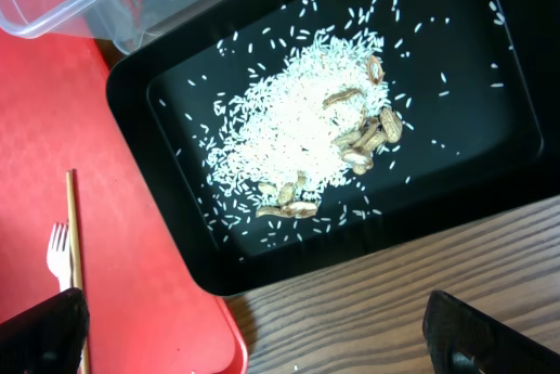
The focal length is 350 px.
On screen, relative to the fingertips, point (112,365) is lower.
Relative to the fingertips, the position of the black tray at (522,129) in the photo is higher.
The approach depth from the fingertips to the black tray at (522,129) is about 15.4 centimeters.
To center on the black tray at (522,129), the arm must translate right.
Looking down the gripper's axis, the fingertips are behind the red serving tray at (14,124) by 23.4 centimeters.
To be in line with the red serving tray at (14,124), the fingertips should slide 22.0 centimeters left.
